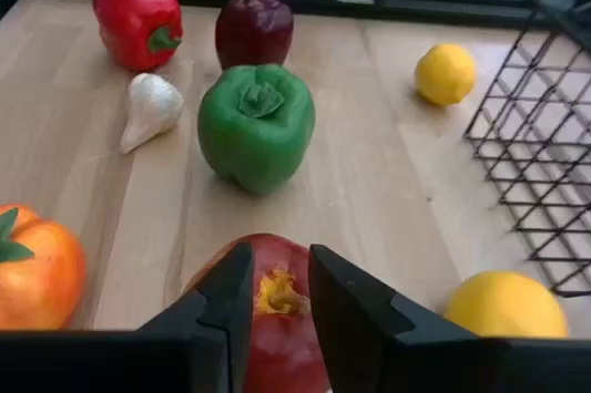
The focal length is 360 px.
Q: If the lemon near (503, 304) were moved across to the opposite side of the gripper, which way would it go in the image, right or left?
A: Left
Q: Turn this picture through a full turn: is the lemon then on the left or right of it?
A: Right
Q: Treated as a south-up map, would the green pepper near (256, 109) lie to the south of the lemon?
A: Yes
